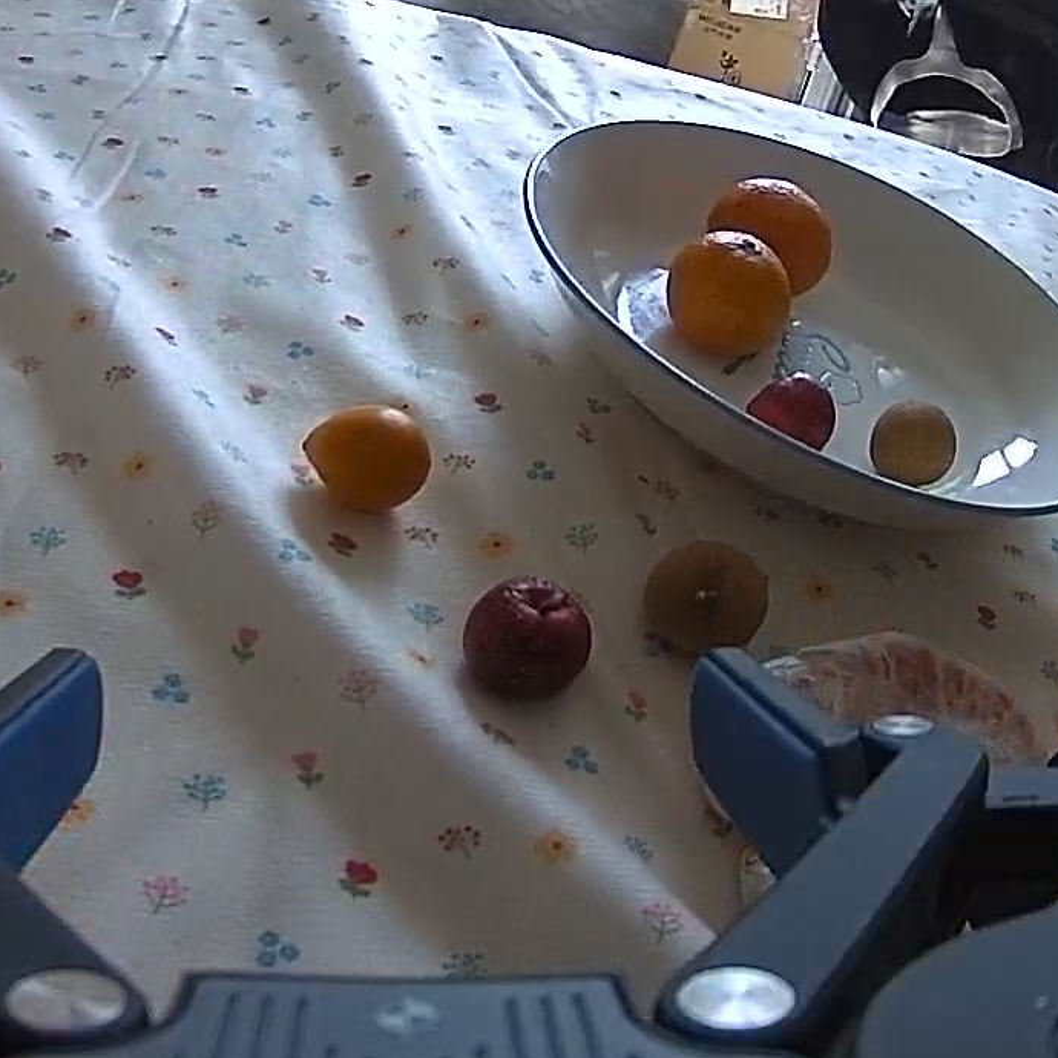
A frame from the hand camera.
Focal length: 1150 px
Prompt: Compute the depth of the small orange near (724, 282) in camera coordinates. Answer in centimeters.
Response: 33.1 cm.

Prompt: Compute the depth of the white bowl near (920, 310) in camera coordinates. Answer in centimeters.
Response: 38.7 cm.

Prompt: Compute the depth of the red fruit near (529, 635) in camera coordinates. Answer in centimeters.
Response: 22.4 cm.

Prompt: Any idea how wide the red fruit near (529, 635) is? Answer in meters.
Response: 0.026 m.

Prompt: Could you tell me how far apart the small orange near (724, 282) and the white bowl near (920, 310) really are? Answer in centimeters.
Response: 10.9 cm.

